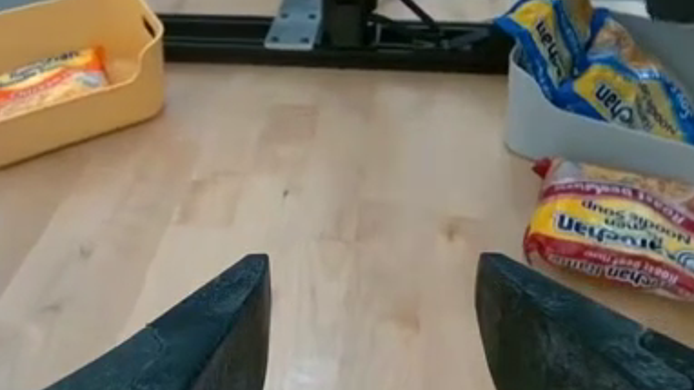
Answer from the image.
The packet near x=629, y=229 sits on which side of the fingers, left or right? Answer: right
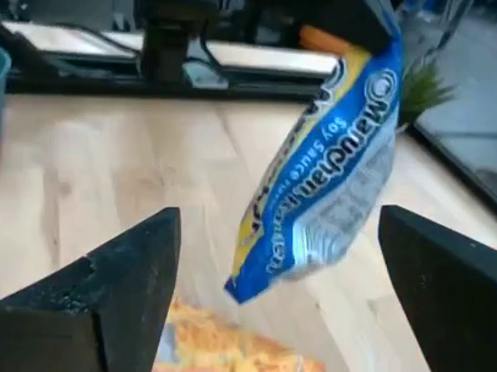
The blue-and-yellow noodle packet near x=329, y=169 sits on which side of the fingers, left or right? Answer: right
